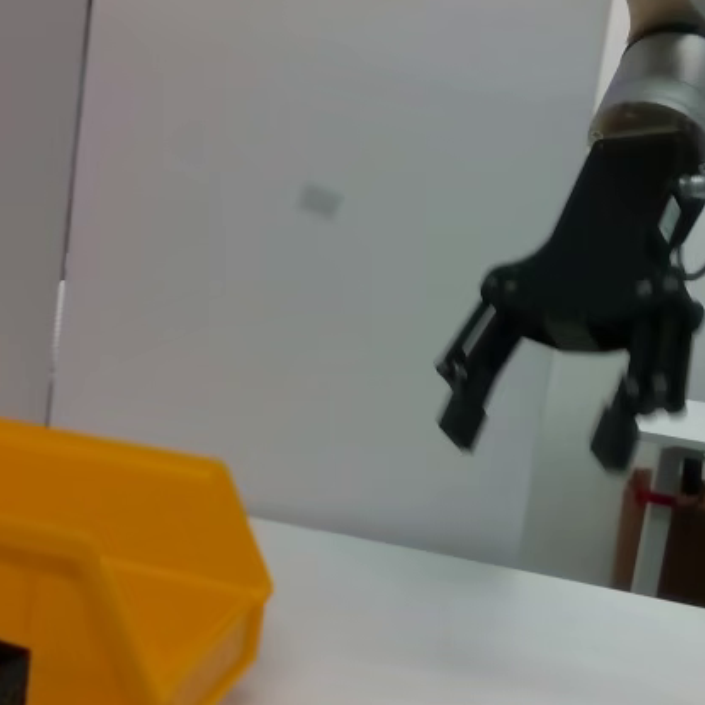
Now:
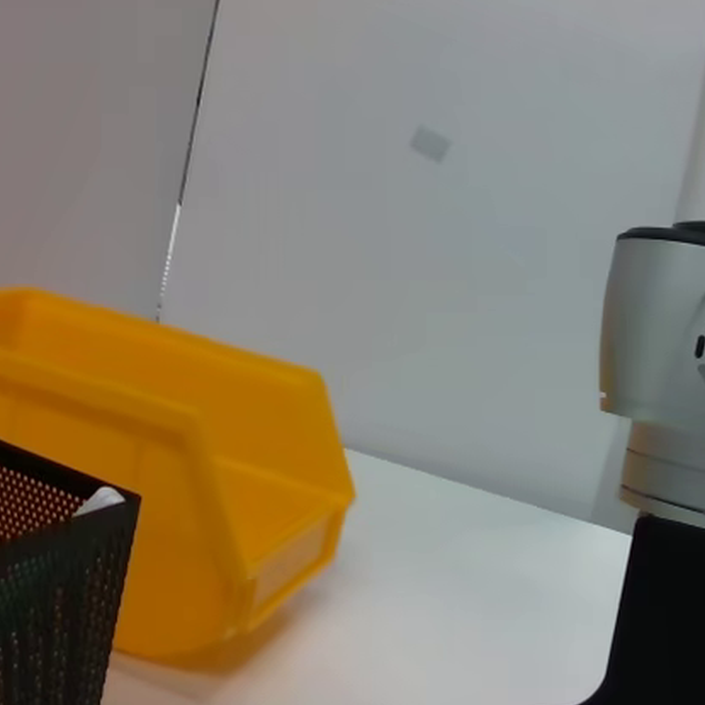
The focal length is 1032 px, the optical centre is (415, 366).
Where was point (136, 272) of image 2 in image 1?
[22, 361]
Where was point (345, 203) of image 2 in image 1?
[237, 268]
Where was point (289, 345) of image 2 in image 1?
[192, 419]
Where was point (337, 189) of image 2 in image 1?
[227, 255]
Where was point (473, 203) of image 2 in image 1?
[367, 258]
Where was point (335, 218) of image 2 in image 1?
[228, 285]
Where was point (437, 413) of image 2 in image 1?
[352, 474]
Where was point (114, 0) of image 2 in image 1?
out of view
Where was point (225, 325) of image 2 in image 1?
[122, 405]
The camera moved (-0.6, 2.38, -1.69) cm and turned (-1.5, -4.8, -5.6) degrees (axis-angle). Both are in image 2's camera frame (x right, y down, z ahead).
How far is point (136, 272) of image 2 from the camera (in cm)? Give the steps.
In image 1: (22, 361)
Lens distortion: small
Corrected for the turn = (22, 361) rotated by (1.5, 4.8, 5.6) degrees = (121, 301)
Parallax in y = 301 - 272 = 29 px
Pixels from centre = 301 - 366 = -65 px
Depth = (focal length * move down - pixels from centre * move ahead) / parallax = (1032 * 2.38 - (-65) * (-1.69)) / 29 = (2456.16 - 109.85) / 29 = 2346.31 / 29 = 80.9 cm
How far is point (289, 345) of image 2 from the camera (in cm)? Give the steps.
In image 1: (192, 419)
Lens distortion: small
Corrected for the turn = (192, 419) rotated by (1.5, 4.8, 5.6) degrees = (278, 374)
Parallax in y = 374 - 345 = 29 px
Pixels from centre = 374 - 366 = 8 px
Depth = (focal length * move down - pixels from centre * move ahead) / parallax = (1032 * 2.38 - 8 * (-1.69)) / 29 = (2456.16 - (-13.52)) / 29 = 2469.68 / 29 = 85.2 cm
